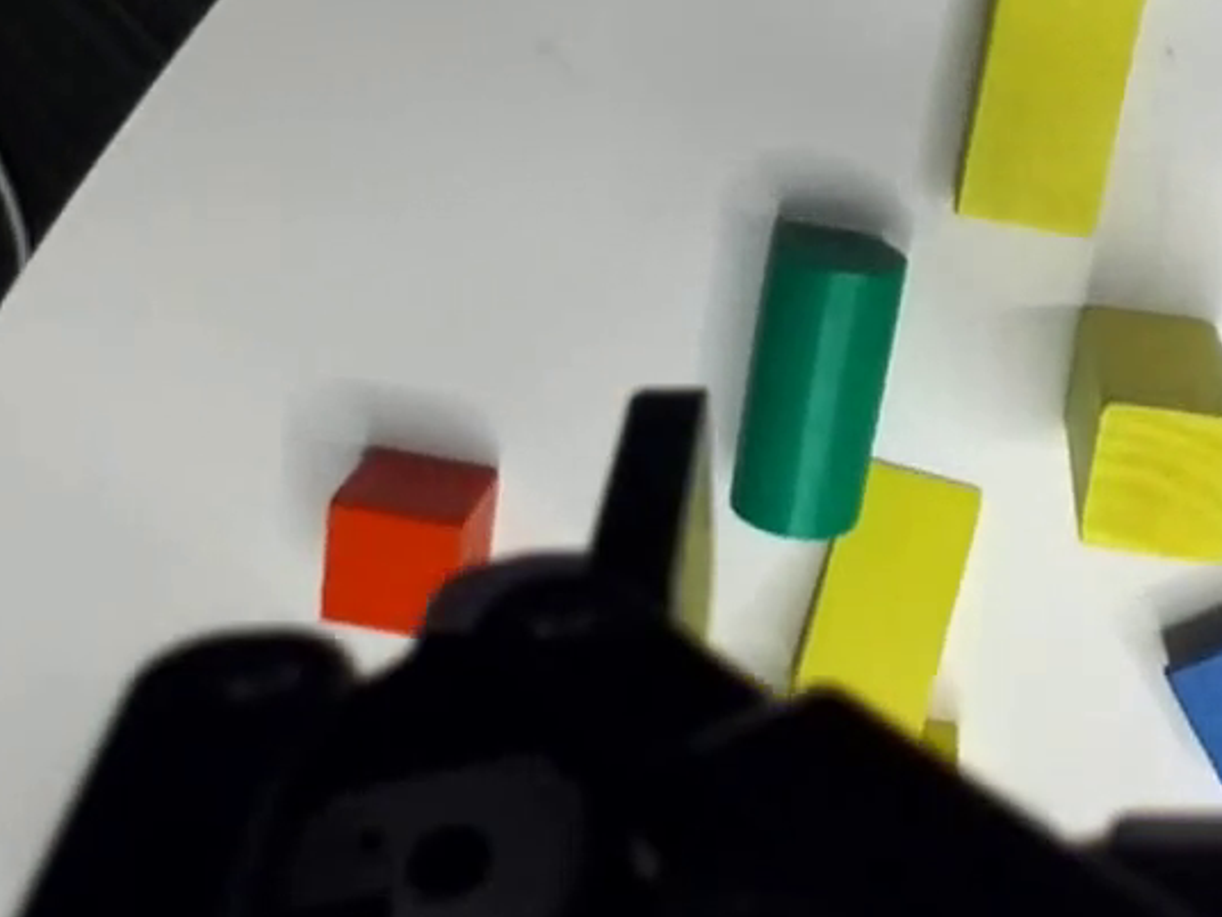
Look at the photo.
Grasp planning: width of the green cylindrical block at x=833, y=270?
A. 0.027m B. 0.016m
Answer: A. 0.027m
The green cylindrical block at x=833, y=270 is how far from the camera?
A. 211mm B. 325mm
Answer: B. 325mm
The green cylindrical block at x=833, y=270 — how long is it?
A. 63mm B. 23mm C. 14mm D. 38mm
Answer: A. 63mm
